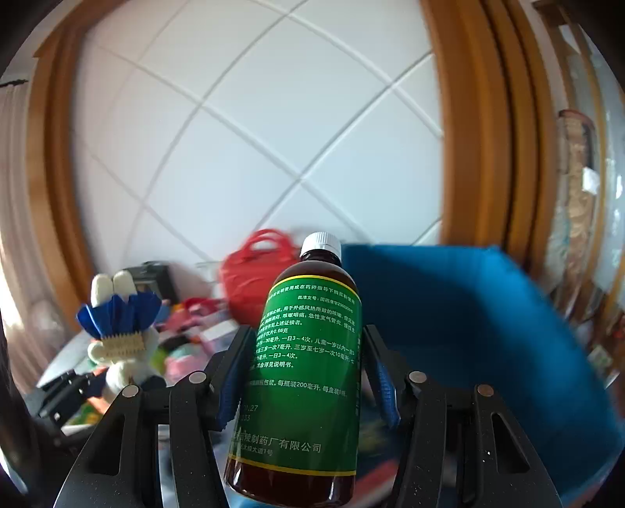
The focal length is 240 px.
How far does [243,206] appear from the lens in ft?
2.372

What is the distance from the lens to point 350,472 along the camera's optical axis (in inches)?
2.44

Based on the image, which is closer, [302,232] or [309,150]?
[309,150]

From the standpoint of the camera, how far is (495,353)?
37.2 cm

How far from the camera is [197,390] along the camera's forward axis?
0.066 metres

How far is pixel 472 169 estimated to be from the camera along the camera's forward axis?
0.525 m

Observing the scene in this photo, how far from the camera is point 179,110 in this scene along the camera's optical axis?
58.3cm

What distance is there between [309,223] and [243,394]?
68.0 cm

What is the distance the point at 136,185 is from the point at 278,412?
949 millimetres

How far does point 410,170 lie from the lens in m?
0.647

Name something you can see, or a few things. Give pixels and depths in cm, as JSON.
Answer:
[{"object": "brown medicine bottle", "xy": [308, 391], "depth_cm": 7.8}]

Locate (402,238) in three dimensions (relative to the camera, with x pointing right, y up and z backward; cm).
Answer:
(30.9, 9.3, -74.3)

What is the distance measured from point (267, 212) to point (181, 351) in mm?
479

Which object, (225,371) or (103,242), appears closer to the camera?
(225,371)

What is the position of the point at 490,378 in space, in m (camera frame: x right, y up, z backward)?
(0.392, -0.238, -0.368)

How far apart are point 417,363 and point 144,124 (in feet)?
3.767

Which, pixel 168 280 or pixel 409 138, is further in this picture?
pixel 168 280

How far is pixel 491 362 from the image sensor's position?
0.379 metres
